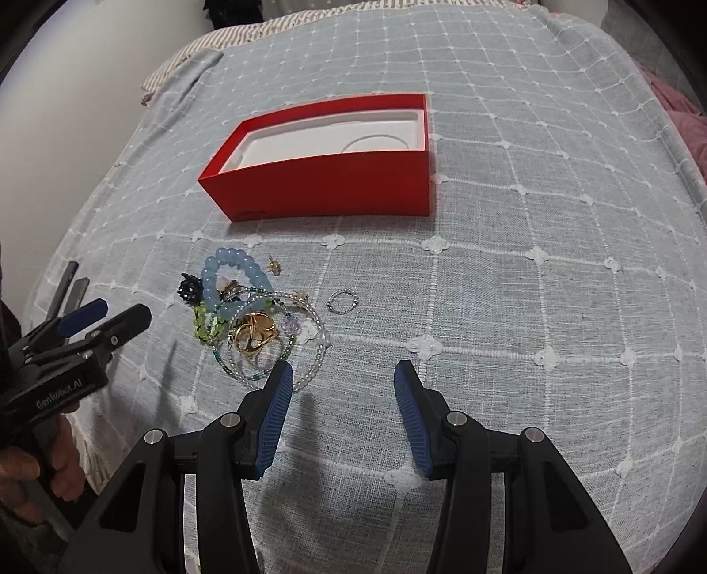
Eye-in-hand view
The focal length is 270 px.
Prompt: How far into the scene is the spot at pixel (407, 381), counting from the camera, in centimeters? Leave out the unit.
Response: 10.2

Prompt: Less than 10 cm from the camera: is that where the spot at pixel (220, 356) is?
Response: No.

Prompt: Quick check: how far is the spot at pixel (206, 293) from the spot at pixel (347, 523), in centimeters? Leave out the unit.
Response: 18.1

